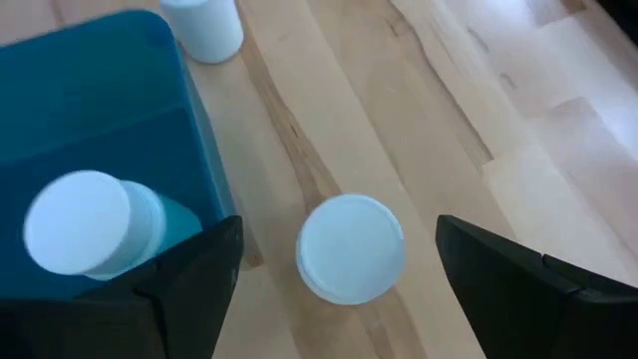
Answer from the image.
extra depth of pixel column 460, row 110 over pixel column 328, row 259:
9 cm
camera depth of pixel column 518, row 50:
21 cm
lens-to-pixel column 520, row 45 distance:
21 cm
pixel column 558, row 80 depth from viewpoint:
21 cm
pixel column 376, row 138 depth estimate:
20 cm
measured depth of pixel column 534, row 341:
7 cm
real distance pixel column 376, row 138 to pixel column 328, row 259:
11 cm
